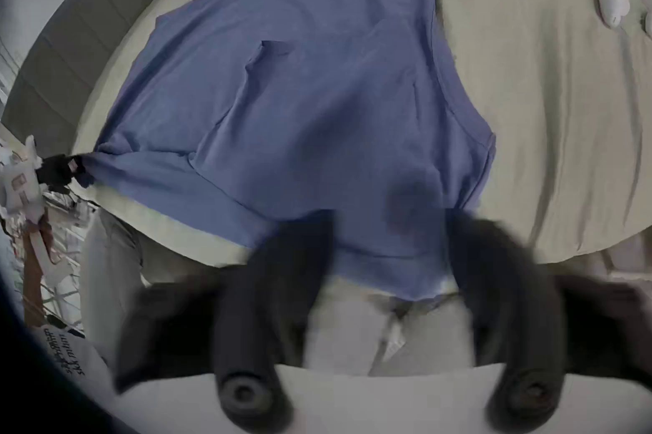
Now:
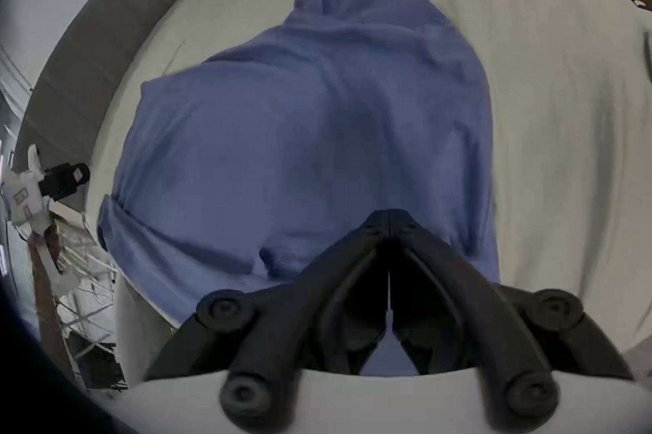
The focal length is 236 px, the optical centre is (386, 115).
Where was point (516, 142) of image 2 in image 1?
[474, 29]
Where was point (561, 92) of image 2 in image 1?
[512, 5]
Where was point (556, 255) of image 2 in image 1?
[521, 107]
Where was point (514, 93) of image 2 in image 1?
[472, 3]
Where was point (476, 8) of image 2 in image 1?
out of view
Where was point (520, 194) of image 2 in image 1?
[479, 59]
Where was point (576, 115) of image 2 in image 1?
[525, 19]
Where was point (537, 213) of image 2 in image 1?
[497, 73]
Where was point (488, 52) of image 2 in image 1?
out of view
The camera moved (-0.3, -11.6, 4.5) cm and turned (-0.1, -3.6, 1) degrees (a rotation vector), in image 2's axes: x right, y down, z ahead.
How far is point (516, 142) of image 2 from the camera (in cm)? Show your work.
Same point in image 1: (474, 29)
Lens distortion: too large to triangulate
Estimated depth ~ 17.8 cm
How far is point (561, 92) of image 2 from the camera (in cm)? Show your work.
Same point in image 1: (512, 5)
Lens distortion: too large to triangulate
Estimated depth ~ 19.0 cm
